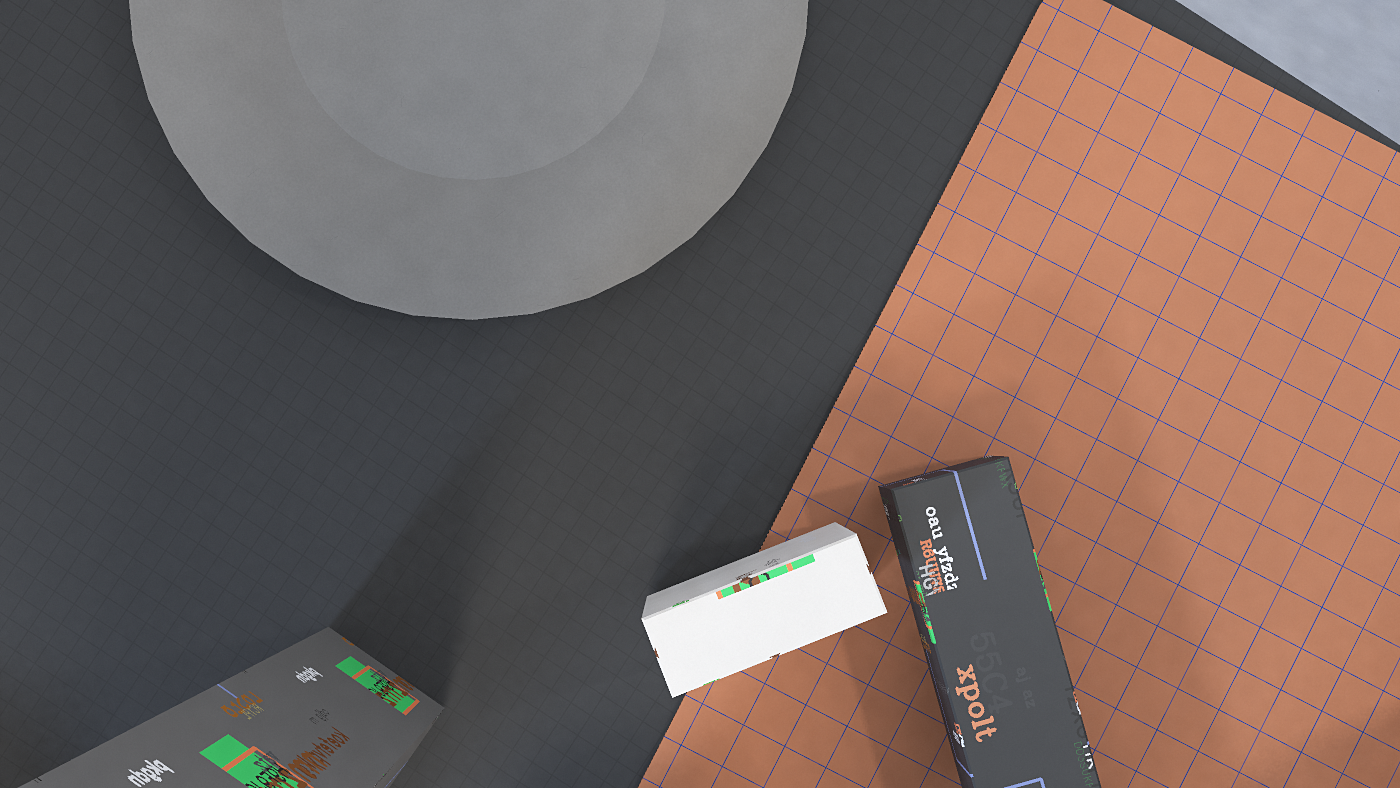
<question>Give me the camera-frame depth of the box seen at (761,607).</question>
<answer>That's 498 mm.</answer>
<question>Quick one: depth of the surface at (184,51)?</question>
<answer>Roughly 565 mm from the viewpoint.</answer>
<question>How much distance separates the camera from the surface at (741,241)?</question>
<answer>It's about 577 mm away.</answer>
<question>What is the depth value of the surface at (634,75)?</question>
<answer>I'd say 575 mm.</answer>
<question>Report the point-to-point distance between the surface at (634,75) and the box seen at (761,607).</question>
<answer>Somewhere around 204 mm.</answer>
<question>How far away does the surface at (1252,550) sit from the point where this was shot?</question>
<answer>Roughly 573 mm from the viewpoint.</answer>
